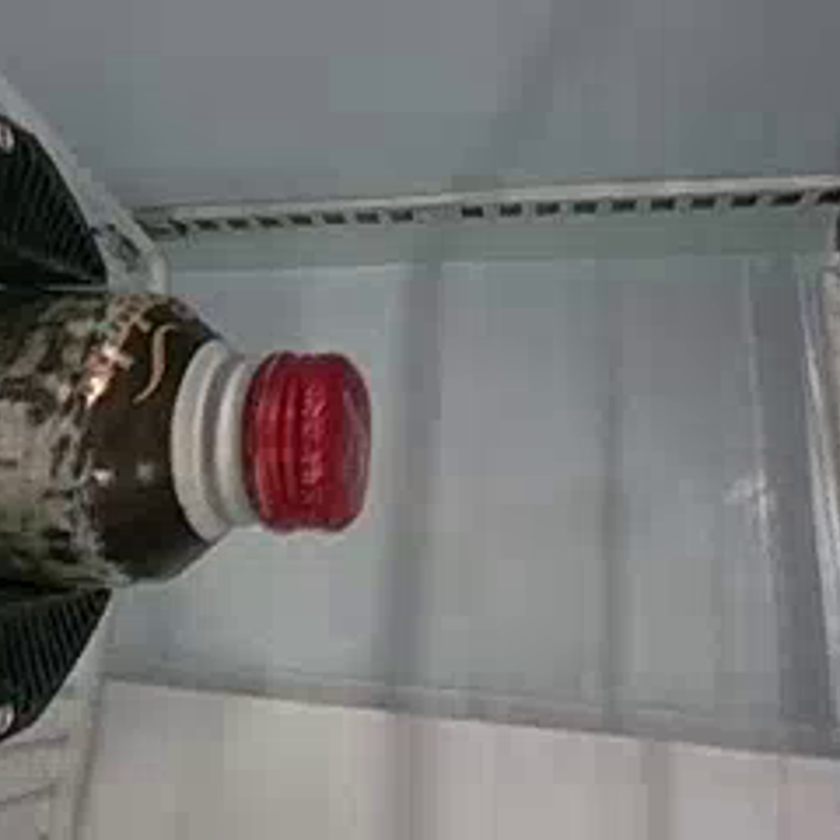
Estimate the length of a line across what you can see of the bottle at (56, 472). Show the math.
True size ≈ 5.8 cm
Edge pixels: (56, 295), (56, 582)
Apparent size = 582 - 295 = 287 px
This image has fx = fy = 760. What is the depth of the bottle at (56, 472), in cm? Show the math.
Depth = focal length × true size / apparent size = 760 × 5.8 / 287 = 15.4 cm
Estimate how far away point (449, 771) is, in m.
0.260
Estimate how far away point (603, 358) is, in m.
0.301
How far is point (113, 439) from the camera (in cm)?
14.1
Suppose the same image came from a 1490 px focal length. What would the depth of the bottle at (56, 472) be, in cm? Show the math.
Depth = focal length × true size / apparent size = 1490 × 5.8 / 287 = 30.1 cm
